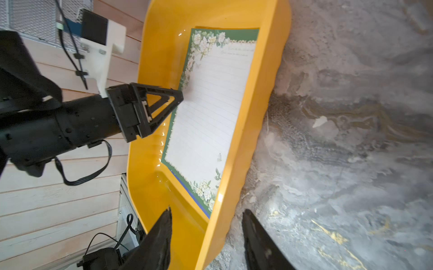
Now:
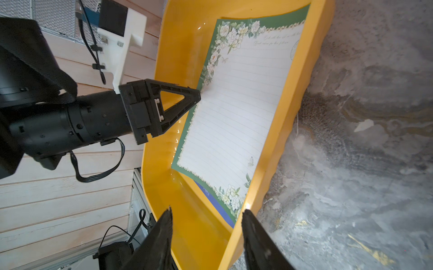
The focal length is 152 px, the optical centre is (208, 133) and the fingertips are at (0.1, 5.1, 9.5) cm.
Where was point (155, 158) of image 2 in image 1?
[141, 161]
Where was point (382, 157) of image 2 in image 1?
[335, 149]
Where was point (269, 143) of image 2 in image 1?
[235, 140]
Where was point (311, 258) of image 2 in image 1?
[282, 245]
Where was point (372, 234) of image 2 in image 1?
[329, 217]
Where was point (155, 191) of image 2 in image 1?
[141, 194]
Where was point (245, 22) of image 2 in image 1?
[213, 32]
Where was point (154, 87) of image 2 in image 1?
[141, 90]
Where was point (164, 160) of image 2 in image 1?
[149, 163]
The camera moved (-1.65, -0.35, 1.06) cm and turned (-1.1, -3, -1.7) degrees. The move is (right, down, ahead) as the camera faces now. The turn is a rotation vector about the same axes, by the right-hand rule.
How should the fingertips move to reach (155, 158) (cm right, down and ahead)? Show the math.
In image 1: (141, 161)
Lens distortion: small
With the camera's turn undone = (141, 161) rotated by (1.1, 3, 1.7) degrees = (150, 156)
Shift in x = 150 − 155 = -5 px, too small to triangulate
Depth by eye ≈ 32.3 cm
Right of the camera ≈ -11.1 cm
Down from the camera ≈ 5.0 cm
From the fingertips = (right, down, depth) − fingertips = (-11.1, 5.0, 32.3) − (0.1, 5.1, 9.5) = (-11.2, -0.1, 22.8) cm
If I closed now, would that point be between the fingertips? no
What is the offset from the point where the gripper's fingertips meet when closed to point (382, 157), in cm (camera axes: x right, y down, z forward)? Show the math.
In image 1: (335, 149)
Lens distortion: small
With the camera's turn undone = (335, 149) rotated by (1.1, 3, 1.7) degrees = (348, 151)
Shift in x = 348 − 382 = -34 px
Pixels from centre = 348 − 208 = 140 px
Depth = (focal length × move right − pixels from centre × move ahead) ÷ shift = (152 × (-1.65) − 140 × 1.06) ÷ (-34) = (-250.8 − 148.4) ÷ (-34) = -399.2 ÷ (-34) = 11.7 cm
Right of the camera = (x − centre x) × depth ÷ focal length = (382 − 208) × 11.7 ÷ 152 = 13.4 cm
Down from the camera = (y − centre y) × depth ÷ focal length = (157 − 133) × 11.7 ÷ 152 = 1.8 cm
From the fingertips = (right, down, depth) − fingertips = (13.4, 1.8, 11.7) − (0.1, 5.1, 9.5) = (13.3, -3.3, 2.2) cm
If I closed now, would that point be between the fingertips? no
